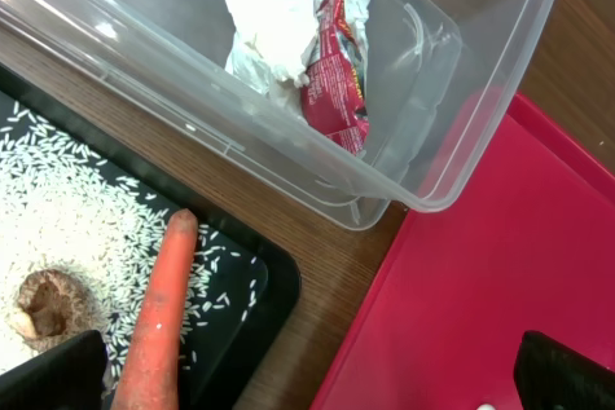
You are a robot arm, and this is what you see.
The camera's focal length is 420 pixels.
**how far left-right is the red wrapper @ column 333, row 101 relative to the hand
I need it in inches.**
right by 0.4 in

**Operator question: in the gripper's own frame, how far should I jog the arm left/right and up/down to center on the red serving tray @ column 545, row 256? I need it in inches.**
right by 8.0 in / down by 5.2 in

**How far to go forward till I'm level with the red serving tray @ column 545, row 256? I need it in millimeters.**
approx. 241 mm

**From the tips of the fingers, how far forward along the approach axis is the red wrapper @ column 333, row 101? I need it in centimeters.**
approx. 17.9 cm

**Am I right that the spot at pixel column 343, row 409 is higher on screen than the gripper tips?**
no

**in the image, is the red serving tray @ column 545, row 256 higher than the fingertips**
yes

